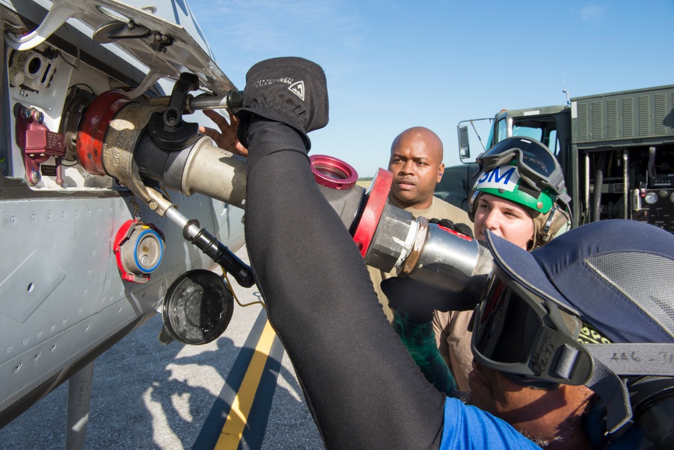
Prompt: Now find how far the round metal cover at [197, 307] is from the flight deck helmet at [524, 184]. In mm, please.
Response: 714 millimetres

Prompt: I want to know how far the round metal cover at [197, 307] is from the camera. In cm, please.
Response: 95.0 centimetres

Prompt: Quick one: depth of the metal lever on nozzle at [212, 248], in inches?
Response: 33.5 inches

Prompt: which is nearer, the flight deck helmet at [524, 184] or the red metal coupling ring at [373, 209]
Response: the red metal coupling ring

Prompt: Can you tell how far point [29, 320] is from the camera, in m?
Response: 0.707 metres

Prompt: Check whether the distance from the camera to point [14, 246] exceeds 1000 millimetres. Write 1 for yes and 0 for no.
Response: 0

